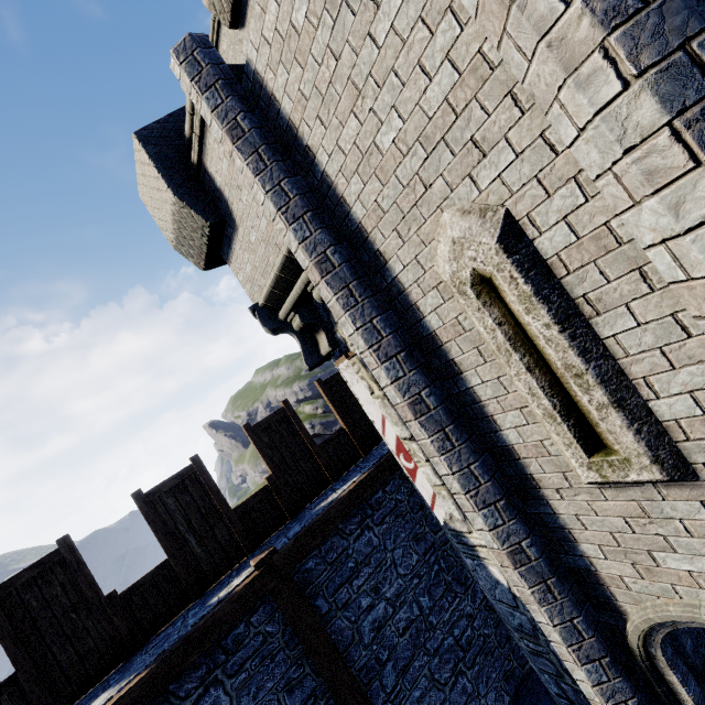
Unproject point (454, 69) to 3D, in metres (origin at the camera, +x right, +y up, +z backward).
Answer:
(0.77, 2.12, -2.65)

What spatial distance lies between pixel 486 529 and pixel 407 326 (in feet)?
8.06

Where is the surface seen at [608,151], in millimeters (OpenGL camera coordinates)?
(1333, 1047, -1835)

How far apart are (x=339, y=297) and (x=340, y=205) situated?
3.59 feet

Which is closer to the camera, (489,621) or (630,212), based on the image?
(630,212)

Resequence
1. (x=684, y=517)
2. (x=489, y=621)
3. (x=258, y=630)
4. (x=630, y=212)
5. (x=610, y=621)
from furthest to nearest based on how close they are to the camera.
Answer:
(x=489, y=621)
(x=258, y=630)
(x=610, y=621)
(x=684, y=517)
(x=630, y=212)

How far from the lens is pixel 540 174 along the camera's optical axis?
8.34 feet

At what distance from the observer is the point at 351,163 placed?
375cm

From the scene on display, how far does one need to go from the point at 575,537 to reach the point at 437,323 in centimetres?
272

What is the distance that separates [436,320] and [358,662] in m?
5.67

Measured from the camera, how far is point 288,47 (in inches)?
145

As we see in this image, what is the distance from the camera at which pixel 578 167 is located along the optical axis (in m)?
2.37

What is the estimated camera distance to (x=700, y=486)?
268cm

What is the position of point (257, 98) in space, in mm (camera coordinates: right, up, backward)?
(-1184, 3154, -4379)

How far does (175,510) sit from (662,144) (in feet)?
24.1

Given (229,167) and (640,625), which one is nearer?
(640,625)

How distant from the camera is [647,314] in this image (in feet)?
8.03

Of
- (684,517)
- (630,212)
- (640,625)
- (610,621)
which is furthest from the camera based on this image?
(610,621)

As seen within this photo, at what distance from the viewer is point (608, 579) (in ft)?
12.2

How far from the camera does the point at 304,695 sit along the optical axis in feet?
17.0

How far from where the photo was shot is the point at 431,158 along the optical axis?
308 cm

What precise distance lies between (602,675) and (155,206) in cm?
870

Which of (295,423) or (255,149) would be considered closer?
(255,149)
